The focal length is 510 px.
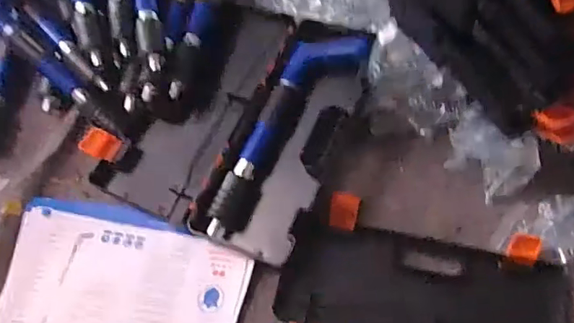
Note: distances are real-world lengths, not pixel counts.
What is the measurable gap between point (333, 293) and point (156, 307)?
215mm

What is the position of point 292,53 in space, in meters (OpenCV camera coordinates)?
(0.009, -0.152, 0.721)

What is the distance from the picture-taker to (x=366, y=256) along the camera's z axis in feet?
1.99

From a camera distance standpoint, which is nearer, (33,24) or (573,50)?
(573,50)

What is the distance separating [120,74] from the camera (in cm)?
73.5

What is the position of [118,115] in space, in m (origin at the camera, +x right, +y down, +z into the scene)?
(-0.226, -0.061, 0.726)

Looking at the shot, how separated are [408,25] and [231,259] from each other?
40.0 centimetres

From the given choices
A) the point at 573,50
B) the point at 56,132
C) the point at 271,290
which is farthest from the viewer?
the point at 56,132

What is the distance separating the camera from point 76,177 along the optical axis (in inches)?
28.42

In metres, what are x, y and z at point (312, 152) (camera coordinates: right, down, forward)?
(0.034, -0.012, 0.638)

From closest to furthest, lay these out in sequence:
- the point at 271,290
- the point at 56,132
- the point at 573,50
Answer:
1. the point at 573,50
2. the point at 271,290
3. the point at 56,132

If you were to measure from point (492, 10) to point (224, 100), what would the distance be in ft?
1.22

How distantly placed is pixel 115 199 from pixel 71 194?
0.06m

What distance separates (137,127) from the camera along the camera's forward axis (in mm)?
716

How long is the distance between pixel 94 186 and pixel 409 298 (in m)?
0.43

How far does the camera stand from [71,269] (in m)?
0.66

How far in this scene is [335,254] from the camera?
613 mm

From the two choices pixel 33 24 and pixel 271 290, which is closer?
pixel 271 290

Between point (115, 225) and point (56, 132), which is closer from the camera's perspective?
point (115, 225)

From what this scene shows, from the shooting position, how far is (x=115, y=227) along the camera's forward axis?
2.230 ft

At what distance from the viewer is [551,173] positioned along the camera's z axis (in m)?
0.71

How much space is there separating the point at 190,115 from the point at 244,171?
122 mm

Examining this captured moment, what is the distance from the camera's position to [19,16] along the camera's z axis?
2.598 ft
